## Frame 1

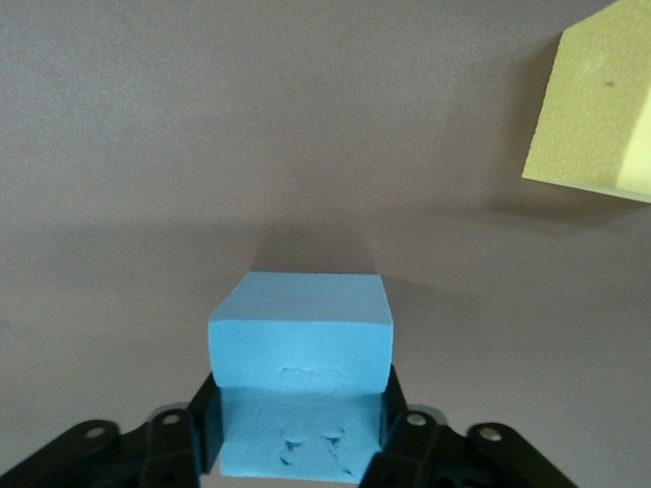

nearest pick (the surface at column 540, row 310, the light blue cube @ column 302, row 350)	The light blue cube @ column 302, row 350
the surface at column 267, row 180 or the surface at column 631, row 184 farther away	The surface at column 267, row 180
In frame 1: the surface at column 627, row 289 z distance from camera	0.18 meters
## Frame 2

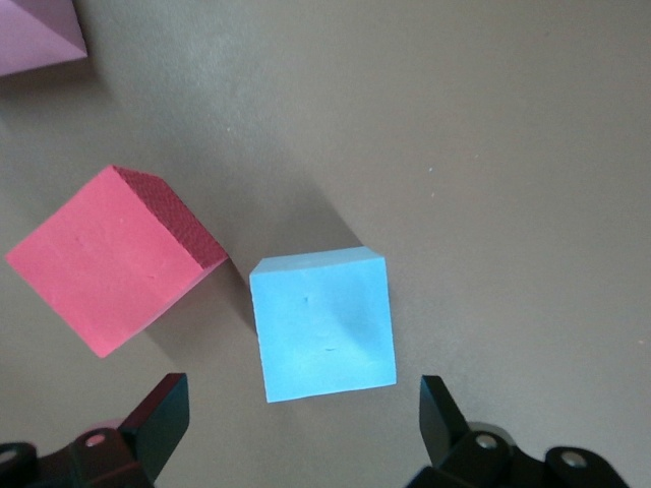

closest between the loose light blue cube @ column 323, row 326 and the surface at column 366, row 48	The loose light blue cube @ column 323, row 326
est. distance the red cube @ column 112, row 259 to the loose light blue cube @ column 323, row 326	0.10 meters
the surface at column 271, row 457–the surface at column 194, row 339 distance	0.09 meters
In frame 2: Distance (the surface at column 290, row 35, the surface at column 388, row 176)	0.10 meters
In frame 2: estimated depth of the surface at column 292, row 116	0.23 meters
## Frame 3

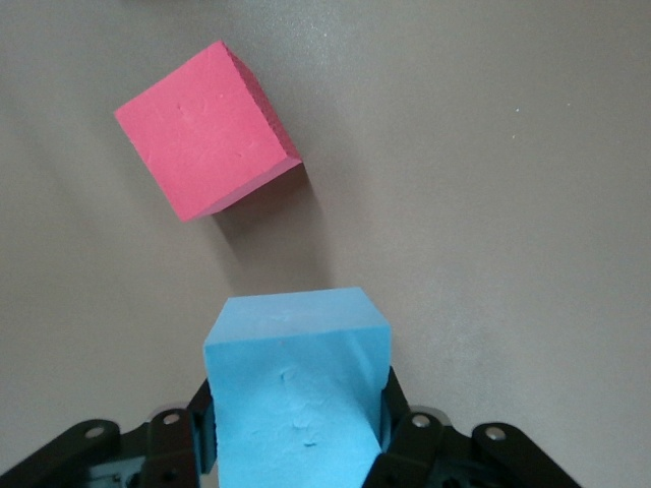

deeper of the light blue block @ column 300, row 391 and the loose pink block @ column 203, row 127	The loose pink block
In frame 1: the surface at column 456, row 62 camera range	0.16 meters
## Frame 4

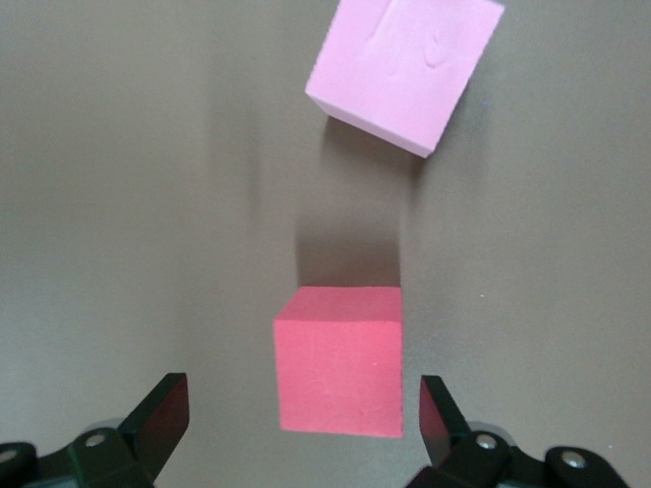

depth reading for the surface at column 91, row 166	0.26 meters
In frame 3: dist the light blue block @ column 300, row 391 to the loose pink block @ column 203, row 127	0.13 meters
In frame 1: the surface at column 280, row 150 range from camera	0.17 meters
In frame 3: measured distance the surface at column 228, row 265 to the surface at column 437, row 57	0.18 meters
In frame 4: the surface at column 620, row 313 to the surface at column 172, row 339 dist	0.28 meters
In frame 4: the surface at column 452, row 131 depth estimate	0.22 meters
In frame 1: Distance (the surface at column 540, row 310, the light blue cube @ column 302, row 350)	0.12 meters
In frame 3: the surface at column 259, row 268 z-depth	0.25 meters
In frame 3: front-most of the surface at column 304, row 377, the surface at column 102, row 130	The surface at column 304, row 377
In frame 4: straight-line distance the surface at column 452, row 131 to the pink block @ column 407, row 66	0.07 meters
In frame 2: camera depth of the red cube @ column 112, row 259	0.17 meters
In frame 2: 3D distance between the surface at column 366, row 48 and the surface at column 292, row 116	0.06 meters
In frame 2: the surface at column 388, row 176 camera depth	0.23 meters
